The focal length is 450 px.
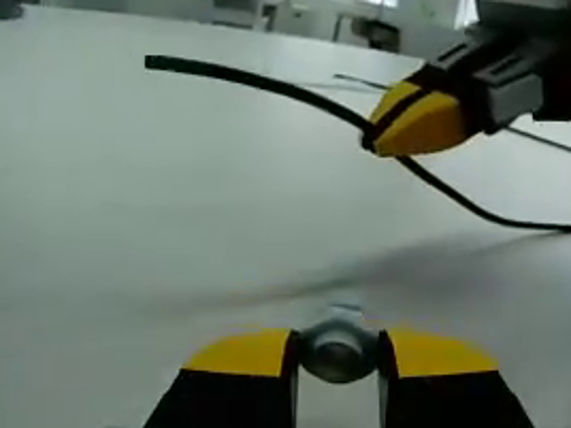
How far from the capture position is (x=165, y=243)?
234 millimetres

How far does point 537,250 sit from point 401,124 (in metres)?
0.17

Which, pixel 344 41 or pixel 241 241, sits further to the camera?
pixel 344 41

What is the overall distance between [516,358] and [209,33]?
969mm

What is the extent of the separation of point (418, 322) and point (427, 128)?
98 mm

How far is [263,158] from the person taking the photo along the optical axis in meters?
0.37

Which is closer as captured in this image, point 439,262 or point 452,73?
point 452,73

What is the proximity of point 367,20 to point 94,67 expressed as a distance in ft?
10.50

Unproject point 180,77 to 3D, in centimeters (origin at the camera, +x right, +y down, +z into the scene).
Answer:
(-13.8, -17.0, 54.9)

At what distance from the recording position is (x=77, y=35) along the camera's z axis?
66.8 centimetres

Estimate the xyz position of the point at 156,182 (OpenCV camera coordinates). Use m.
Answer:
(-0.086, -0.019, 0.292)

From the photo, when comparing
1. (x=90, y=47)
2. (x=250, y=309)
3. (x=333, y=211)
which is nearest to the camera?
(x=250, y=309)

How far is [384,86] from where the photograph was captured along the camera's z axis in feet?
2.66

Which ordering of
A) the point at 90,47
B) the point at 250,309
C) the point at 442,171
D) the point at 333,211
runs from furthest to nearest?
the point at 90,47
the point at 442,171
the point at 333,211
the point at 250,309

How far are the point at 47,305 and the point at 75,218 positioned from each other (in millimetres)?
73

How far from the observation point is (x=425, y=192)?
1.223 feet

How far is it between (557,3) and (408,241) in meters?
0.18

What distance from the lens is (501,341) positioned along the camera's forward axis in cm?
20.6

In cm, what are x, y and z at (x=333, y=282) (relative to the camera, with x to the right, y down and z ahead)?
(2.4, 3.6, 23.4)

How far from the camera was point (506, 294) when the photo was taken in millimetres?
246

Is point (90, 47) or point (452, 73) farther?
point (90, 47)

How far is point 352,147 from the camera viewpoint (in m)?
0.44

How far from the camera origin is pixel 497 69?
0.717 ft
